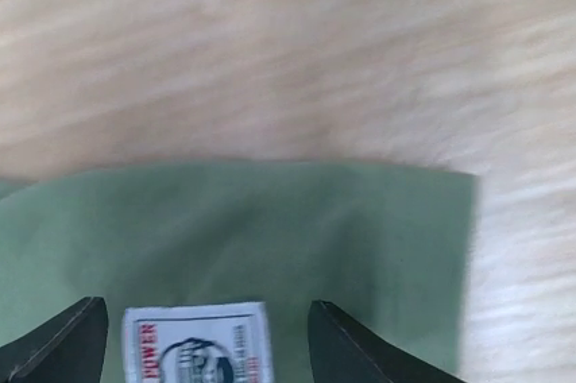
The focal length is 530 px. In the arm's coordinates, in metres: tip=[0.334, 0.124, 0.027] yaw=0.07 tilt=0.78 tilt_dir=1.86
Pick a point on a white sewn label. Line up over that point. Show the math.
White sewn label: pixel (198, 362)
Going straight down, the gripper lands at: (206, 311)
Gap right in the image ~ -0.002 m
Gap up in the image ~ -0.015 m
Image right, in the arm's axes = (cos(yaw), sin(yaw)) = (cos(0.07), sin(0.07)) = (0.998, 0.070)
Image up, in the arm's axes = (-sin(yaw), cos(yaw)) = (-0.070, 0.998)
Move = gap right * image right + gap up * image up = -0.002 * (0.998, 0.070) + (-0.015) * (-0.070, 0.998) = (-0.001, -0.015) m
Goal = tip + move = (0.334, 0.124) + (-0.001, -0.015) = (0.333, 0.109) m
Length of the move = sqrt((-0.001)**2 + (-0.015)**2) = 0.015 m
Already lined up (within 0.02 m)? 0.015 < 0.02, so yes
